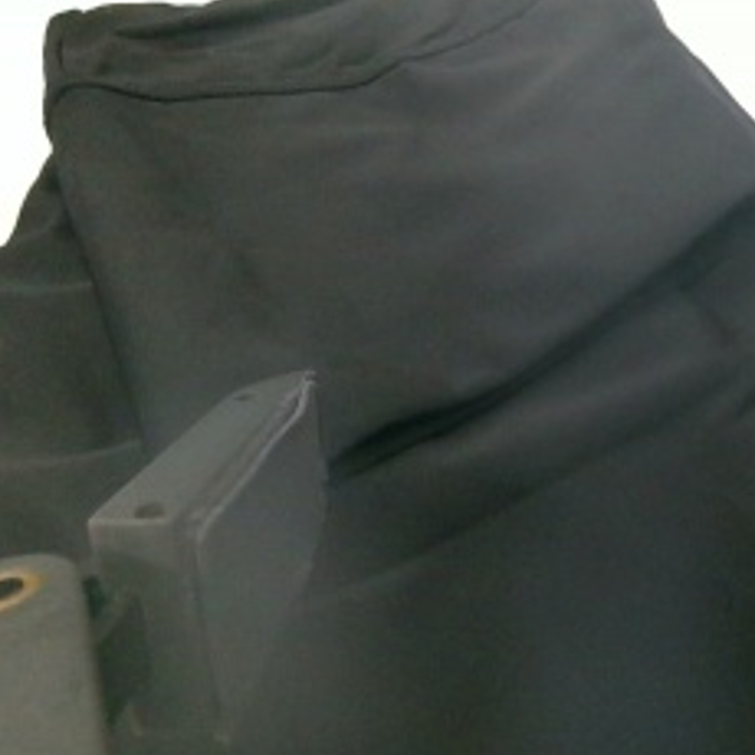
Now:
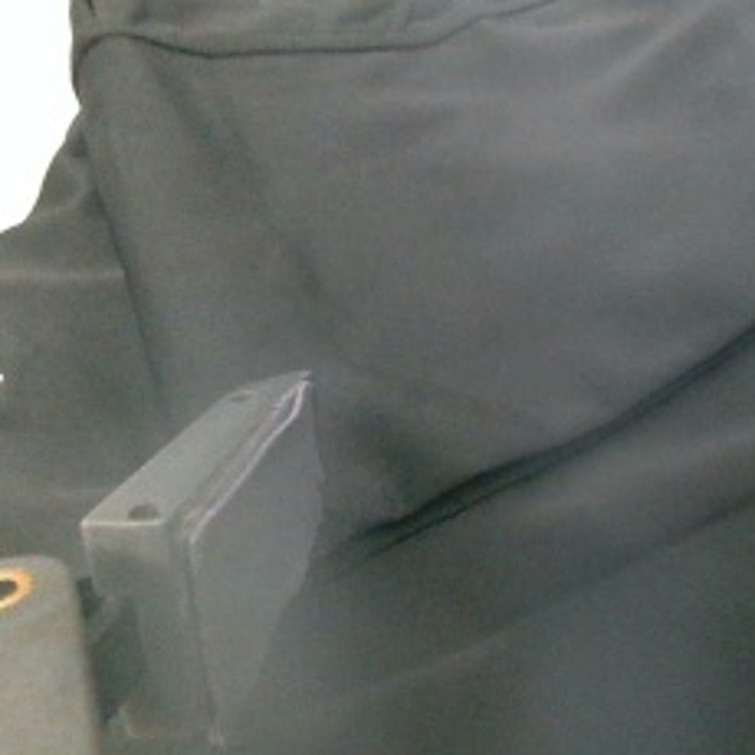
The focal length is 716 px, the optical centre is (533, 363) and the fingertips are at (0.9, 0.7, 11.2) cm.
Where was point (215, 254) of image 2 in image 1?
[170, 265]
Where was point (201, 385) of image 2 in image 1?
[160, 371]
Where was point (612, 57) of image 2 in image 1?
[512, 88]
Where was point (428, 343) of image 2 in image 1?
[358, 328]
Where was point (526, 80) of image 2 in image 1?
[441, 110]
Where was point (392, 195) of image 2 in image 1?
[327, 207]
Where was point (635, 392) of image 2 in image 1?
[534, 361]
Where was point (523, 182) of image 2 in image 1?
[440, 193]
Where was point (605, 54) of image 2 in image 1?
[507, 86]
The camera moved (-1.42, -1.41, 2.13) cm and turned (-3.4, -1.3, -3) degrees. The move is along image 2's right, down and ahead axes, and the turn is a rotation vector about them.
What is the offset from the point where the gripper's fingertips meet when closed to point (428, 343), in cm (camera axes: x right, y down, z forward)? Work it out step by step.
Same point in image 1: (358, 328)
Lens distortion: small
Without the rotation = (358, 328) rotated by (3.4, 1.3, 3) degrees = (377, 277)
Shift in y = 277 - 343 = -66 px
Pixels from centre = 277 - 363 = -86 px
Depth = (focal length * move down - pixels from centre * move ahead) / shift = (716 * (-1.41) - (-86) * 2.13) / (-66) = (-1009.56 - (-183.18)) / (-66) = -826.38 / (-66) = 12.5 cm
Right of the camera = (x - centre x) * depth / focal length = (428 - 533) * 12.5 / 716 = -1.8 cm
Down from the camera = (y - centre y) * depth / focal length = (343 - 363) * 12.5 / 716 = -0.3 cm
From the fingertips = (right, down, depth) - fingertips = (-1.8, -0.3, 12.5) - (0.9, 0.7, 11.2) = (-2.7, -1.0, 1.3) cm
Between the fingers? no
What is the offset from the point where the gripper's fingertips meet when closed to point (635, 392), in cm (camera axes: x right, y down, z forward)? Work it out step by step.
Same point in image 1: (534, 361)
Lens distortion: small
Without the rotation = (534, 361) rotated by (3.4, 1.3, 3) degrees = (551, 319)
Shift in x = 551 - 635 = -84 px
Pixels from centre = 551 - 533 = 18 px
Depth = (focal length * move right - pixels from centre * move ahead) / shift = (716 * (-1.42) - 18 * 2.13) / (-84) = (-1016.72 - 38.34) / (-84) = -1055.06 / (-84) = 12.6 cm
Right of the camera = (x - centre x) * depth / focal length = (635 - 533) * 12.6 / 716 = 1.8 cm
Down from the camera = (y - centre y) * depth / focal length = (392 - 363) * 12.6 / 716 = 0.5 cm
From the fingertips = (right, down, depth) - fingertips = (1.8, 0.5, 12.6) - (0.9, 0.7, 11.2) = (0.9, -0.2, 1.4) cm
Between the fingers? maybe
